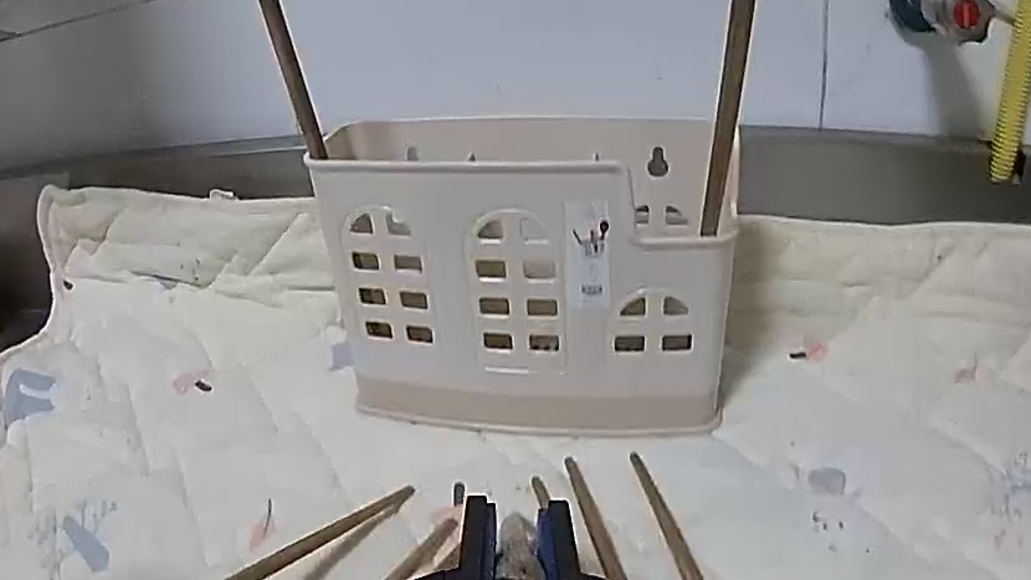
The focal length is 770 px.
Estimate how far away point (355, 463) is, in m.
0.372
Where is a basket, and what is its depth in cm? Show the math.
Pixel: (524, 273)
Edge pixels: (335, 270), (730, 278)
Apparent size = √((730 - 335)² + (278 - 270)²) = 395 px
Actual size ≈ 18.5 cm
Distance from the camera = focal length · actual size / apparent size = 770 · 18.5 / 395 = 36.1 cm
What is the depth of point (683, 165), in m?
0.356
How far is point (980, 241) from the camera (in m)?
0.403
